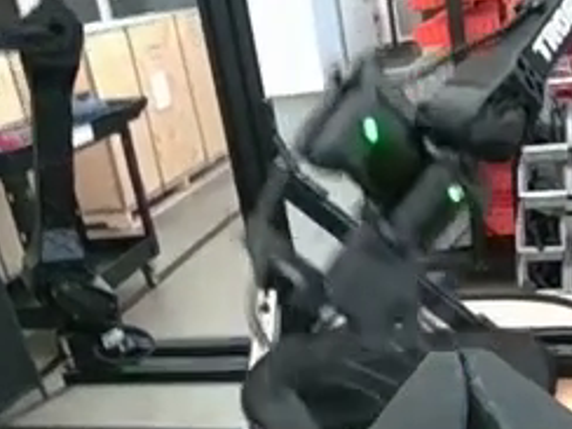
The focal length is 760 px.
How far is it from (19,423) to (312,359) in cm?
229.8

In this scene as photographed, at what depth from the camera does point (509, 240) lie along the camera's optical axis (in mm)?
2621

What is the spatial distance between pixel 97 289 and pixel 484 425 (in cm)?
80.7

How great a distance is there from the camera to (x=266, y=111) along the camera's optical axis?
0.71 m

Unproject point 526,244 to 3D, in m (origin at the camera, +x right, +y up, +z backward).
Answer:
(0.765, -0.096, -2.322)

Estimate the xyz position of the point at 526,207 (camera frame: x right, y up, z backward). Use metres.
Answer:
(0.750, 0.022, -2.281)

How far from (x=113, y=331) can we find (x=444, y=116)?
501mm

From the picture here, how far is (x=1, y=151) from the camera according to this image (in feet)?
8.62

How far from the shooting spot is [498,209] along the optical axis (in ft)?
8.53

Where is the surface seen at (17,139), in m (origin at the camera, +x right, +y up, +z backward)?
(-0.907, 0.253, -2.737)

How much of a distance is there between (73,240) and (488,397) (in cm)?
79.2

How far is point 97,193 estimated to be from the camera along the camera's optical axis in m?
3.65

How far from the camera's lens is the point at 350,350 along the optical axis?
1.736ft

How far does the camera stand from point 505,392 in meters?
0.08

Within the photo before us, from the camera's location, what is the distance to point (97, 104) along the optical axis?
319.7 cm

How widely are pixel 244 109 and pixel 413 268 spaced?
0.26 metres

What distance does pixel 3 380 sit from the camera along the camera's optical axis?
269.0 cm
